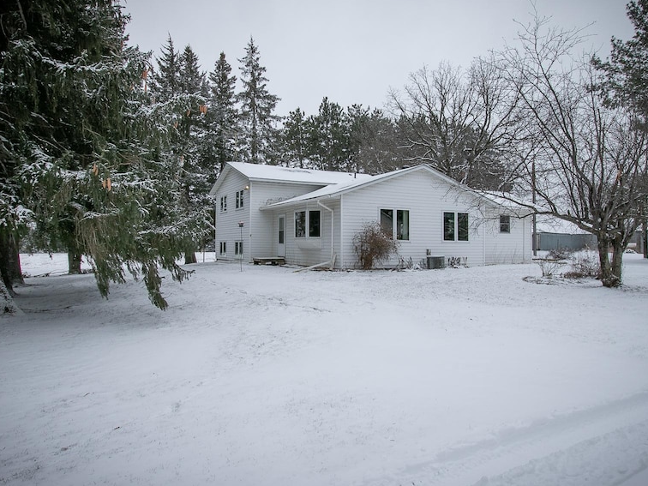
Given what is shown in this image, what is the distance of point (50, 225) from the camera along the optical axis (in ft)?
23.5

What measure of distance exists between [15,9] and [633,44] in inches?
1044

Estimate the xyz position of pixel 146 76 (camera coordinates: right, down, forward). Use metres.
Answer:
(-3.09, -2.89, 7.38)

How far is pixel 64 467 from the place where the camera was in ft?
9.15

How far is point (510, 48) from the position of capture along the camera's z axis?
39.4ft

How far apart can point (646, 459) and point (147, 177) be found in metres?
7.48

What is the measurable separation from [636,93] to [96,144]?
13.2 metres

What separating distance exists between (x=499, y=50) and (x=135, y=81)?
1029cm

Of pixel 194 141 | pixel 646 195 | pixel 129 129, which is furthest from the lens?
pixel 194 141

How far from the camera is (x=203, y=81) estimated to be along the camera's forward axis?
30.9m

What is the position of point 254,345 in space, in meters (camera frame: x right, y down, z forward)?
(-0.94, 1.37, 5.83)

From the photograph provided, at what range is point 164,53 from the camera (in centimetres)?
3197

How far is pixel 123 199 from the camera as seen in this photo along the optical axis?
21.6 ft

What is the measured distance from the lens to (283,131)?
129 ft

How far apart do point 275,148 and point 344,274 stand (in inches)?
874

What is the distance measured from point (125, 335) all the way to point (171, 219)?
281 centimetres

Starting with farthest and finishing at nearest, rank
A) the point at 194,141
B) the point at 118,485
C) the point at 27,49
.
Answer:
1. the point at 194,141
2. the point at 27,49
3. the point at 118,485

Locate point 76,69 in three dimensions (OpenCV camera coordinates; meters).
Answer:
(-3.88, -2.73, 6.65)

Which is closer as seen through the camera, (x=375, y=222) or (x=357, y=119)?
(x=375, y=222)

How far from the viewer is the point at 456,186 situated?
60.1 ft

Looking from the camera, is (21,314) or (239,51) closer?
(21,314)

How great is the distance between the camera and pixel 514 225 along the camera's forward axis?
21585mm

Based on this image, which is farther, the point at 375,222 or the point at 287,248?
the point at 287,248
